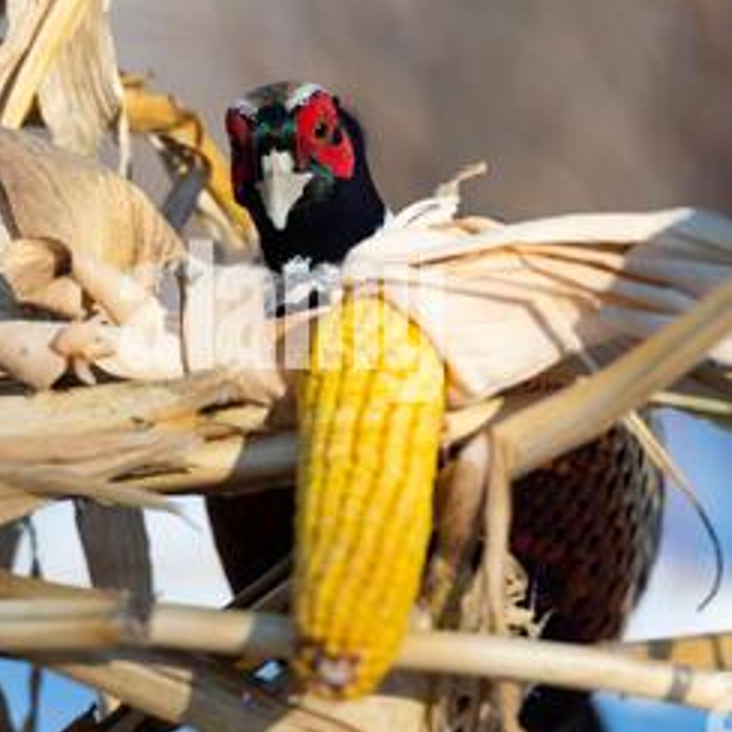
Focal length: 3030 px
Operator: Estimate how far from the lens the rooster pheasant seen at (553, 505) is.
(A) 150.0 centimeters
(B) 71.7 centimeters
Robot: A
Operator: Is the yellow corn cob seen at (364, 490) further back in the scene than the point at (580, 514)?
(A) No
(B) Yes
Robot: A
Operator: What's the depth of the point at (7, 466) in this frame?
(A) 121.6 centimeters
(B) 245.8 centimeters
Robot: A
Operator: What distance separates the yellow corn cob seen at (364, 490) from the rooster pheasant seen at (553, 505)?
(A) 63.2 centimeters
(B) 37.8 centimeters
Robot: B
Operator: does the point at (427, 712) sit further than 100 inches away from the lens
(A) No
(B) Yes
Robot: A
